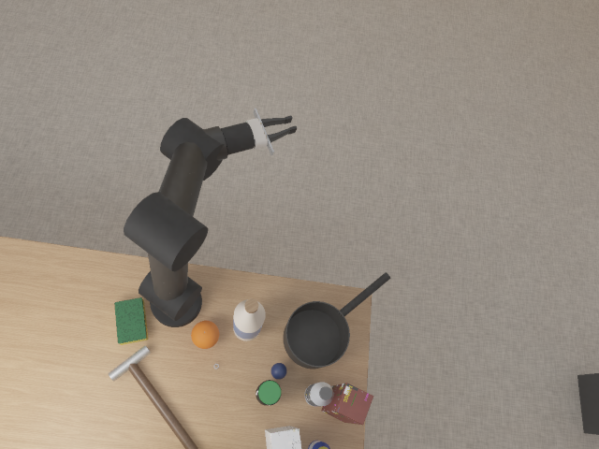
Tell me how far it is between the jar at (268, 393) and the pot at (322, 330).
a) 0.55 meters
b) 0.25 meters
b
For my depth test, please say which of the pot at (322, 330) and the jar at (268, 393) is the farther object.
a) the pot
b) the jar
a
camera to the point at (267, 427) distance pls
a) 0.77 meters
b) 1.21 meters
b
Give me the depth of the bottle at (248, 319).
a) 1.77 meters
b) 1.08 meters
b
